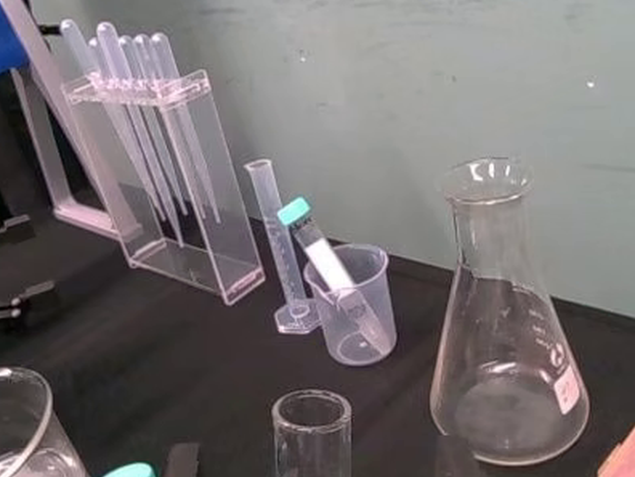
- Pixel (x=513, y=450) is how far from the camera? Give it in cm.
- ~34.4 cm
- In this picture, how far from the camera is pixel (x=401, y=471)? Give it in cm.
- ~35.9 cm
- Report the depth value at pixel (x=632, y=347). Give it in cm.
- ~40.5 cm
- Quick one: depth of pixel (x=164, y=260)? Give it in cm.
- ~63.0 cm
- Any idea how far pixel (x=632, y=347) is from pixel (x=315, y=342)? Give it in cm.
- ~21.2 cm
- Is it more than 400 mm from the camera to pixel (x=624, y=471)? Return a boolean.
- false
